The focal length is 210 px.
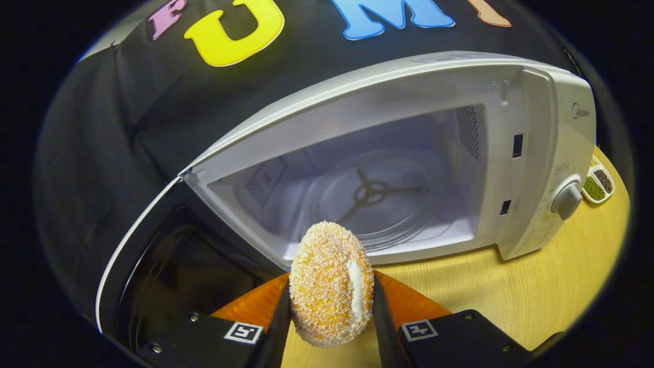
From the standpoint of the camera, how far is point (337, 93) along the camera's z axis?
0.385ft

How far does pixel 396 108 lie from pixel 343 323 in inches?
5.85

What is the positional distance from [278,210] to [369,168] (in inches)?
8.10

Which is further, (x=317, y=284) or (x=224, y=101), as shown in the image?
(x=224, y=101)

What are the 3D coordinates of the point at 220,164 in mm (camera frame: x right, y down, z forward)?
(-105, -23, 176)

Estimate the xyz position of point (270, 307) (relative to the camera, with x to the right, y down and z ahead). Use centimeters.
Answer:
(-3.1, 7.5, 8.6)

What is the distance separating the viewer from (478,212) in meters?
0.16

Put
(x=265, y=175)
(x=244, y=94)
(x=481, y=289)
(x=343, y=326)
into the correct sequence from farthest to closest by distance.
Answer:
(x=244, y=94)
(x=265, y=175)
(x=481, y=289)
(x=343, y=326)

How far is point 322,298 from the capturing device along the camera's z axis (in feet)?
0.32

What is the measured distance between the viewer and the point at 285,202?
37.0 cm

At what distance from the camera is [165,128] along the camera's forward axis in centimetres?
53.5

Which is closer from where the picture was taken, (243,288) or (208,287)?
(208,287)

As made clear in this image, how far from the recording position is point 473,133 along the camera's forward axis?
132 mm

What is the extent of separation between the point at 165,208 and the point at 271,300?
14.9 cm

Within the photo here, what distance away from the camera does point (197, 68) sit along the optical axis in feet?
1.41

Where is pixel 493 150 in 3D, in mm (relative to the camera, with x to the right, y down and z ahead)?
(126, -31, 112)

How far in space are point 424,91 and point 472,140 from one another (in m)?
0.08

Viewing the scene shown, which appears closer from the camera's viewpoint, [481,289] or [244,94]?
[481,289]

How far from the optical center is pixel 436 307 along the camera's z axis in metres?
0.07

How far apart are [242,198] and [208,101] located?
48.8 centimetres

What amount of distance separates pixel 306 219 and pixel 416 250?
0.20 m

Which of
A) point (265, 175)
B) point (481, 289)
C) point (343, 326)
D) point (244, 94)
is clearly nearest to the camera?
point (343, 326)

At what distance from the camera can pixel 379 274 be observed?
124 mm
